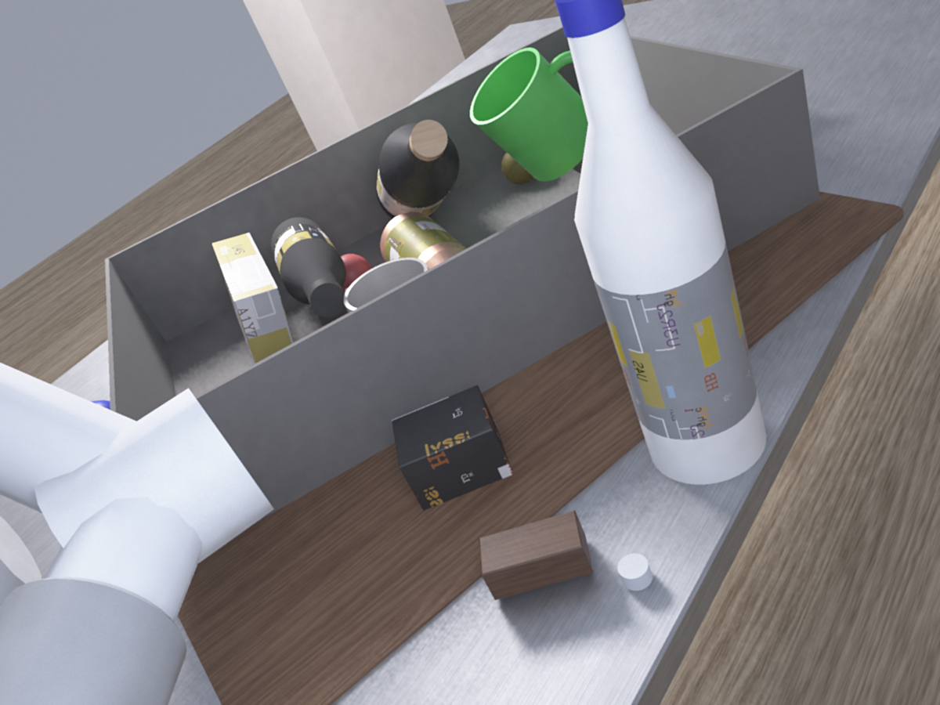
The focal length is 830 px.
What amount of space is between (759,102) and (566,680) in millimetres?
469

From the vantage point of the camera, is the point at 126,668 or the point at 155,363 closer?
the point at 126,668

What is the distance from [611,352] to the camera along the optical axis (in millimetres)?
665

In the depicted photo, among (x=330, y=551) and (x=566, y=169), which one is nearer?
(x=330, y=551)

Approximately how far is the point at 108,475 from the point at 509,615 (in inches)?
9.82

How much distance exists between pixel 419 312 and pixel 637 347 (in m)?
0.205

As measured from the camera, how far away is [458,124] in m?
0.997

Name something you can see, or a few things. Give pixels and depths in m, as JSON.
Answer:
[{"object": "cap", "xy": [634, 572], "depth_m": 0.480}, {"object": "bottle", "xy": [659, 264], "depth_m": 0.435}]

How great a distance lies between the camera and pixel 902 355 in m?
1.851

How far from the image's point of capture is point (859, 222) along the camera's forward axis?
2.250ft

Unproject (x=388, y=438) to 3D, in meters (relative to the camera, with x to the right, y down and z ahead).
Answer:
(-0.065, 0.069, 0.668)

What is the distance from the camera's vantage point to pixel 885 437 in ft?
5.545

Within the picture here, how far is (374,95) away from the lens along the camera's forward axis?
272.9 cm

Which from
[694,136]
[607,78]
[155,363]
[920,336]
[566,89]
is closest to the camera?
[607,78]

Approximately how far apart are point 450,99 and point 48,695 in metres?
0.818

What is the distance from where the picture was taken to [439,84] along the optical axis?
1419mm

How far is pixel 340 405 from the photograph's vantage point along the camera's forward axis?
0.638 m

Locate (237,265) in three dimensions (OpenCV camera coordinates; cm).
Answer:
(-22.7, -8.4, 81.4)
